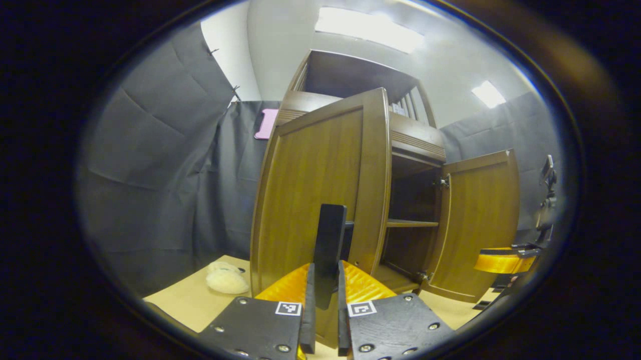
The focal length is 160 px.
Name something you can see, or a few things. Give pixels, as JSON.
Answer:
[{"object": "pale slipper", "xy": [226, 279]}, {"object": "wooden floor", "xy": [190, 300]}]

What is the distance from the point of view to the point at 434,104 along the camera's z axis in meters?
0.63

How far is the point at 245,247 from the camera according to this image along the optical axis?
66.3cm
